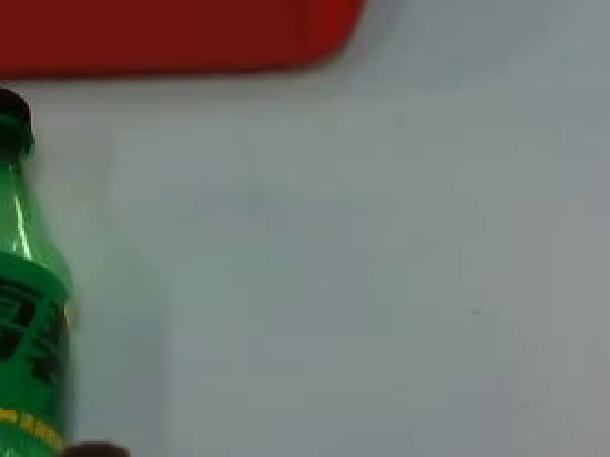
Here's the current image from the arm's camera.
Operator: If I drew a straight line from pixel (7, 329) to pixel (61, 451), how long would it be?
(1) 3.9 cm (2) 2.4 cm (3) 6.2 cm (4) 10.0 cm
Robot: 1
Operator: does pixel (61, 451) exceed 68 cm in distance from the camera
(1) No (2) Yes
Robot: 1
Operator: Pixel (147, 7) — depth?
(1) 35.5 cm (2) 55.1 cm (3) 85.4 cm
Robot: 2
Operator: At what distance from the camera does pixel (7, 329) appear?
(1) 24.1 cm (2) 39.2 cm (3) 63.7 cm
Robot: 2
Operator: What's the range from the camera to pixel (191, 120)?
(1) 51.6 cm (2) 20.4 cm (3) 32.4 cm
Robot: 1
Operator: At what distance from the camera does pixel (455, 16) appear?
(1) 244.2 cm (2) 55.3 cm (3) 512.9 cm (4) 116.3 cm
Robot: 2
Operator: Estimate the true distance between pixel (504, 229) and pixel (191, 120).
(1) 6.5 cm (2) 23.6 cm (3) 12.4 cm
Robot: 3
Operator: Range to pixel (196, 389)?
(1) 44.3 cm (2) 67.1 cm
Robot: 1
